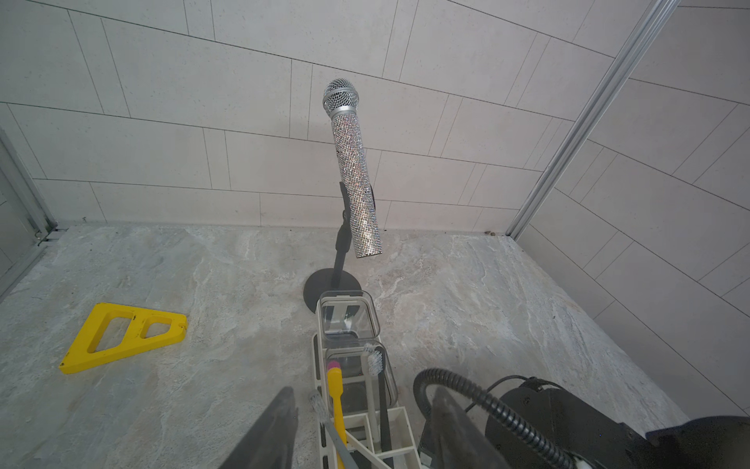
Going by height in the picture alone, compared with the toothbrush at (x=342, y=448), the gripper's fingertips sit higher.
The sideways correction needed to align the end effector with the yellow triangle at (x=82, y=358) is 35.1 centimeters to the left.
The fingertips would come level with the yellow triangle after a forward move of 16.9 centimeters.
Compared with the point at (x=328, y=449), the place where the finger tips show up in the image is higher.
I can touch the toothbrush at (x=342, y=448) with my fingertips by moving 1.9 centimeters to the left, 16.6 centimeters down and 6.9 centimeters forward.
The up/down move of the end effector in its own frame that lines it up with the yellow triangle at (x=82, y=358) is 17.5 centimeters down.
